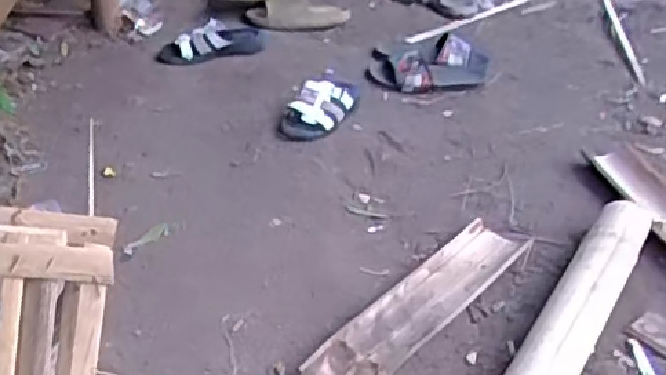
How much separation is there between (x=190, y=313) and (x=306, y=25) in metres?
0.980

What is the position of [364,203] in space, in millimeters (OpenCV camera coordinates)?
(55, 31, 1450)

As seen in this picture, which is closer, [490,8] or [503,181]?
[503,181]

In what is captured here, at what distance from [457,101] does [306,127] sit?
381mm

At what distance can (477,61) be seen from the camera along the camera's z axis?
189.0cm

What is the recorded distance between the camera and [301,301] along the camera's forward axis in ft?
4.028

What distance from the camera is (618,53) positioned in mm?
2091

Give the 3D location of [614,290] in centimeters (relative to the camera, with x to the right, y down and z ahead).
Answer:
(42.7, 16.1, 126.1)

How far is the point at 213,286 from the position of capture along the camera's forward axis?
4.041ft

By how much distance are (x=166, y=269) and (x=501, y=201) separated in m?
0.634

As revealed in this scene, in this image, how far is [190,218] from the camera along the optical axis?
1.345m

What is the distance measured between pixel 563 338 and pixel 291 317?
0.389m

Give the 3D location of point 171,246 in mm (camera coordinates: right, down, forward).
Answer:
(-274, 99, 1295)

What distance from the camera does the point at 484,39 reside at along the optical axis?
2011 mm

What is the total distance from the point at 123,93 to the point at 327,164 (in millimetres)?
463

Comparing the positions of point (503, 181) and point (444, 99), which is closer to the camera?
point (503, 181)

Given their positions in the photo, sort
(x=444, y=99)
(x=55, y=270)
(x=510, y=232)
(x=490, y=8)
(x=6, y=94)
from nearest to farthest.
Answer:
(x=55, y=270)
(x=510, y=232)
(x=6, y=94)
(x=444, y=99)
(x=490, y=8)

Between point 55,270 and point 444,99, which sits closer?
point 55,270

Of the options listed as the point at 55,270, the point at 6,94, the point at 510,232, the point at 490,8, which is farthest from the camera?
the point at 490,8

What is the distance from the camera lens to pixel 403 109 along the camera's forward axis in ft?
5.560

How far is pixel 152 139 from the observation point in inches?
59.31

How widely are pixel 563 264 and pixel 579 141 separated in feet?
1.397

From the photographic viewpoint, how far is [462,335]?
3.947 ft
